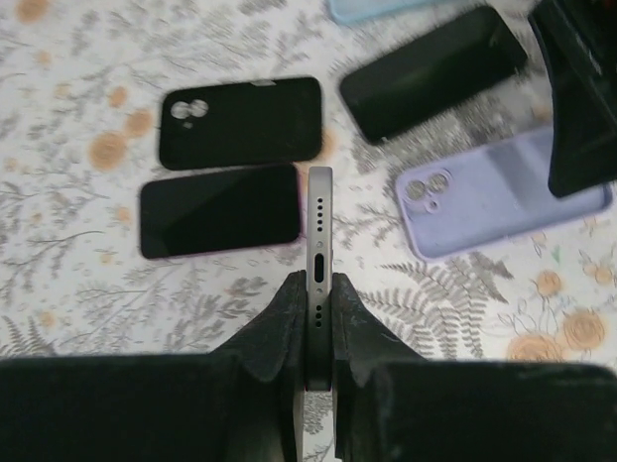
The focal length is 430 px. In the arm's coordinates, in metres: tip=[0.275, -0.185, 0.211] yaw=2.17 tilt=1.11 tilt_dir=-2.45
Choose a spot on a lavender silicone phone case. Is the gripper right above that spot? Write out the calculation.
Lavender silicone phone case: at (475, 198)
Going straight down, the gripper lands at: (364, 308)
Error right in the image ≈ 0.089 m
Error up in the image ≈ 0.084 m
Image right, in the arm's axes = (cos(yaw), sin(yaw)) = (cos(2.17), sin(2.17)) = (-0.564, 0.826)
Image up, in the arm's axes = (-sin(yaw), cos(yaw)) = (-0.826, -0.564)
Move = error right * image right + error up * image up = 0.089 * (-0.564, 0.826) + 0.084 * (-0.826, -0.564) = (-0.120, 0.026) m
Target = tip + move = (0.275, -0.185) + (-0.120, 0.026) = (0.155, -0.159) m
Distance to move = sqrt((-0.120)^2 + 0.026^2) = 0.123 m
Lined up (within 0.02 m)? 0.123 >= 0.02, so no
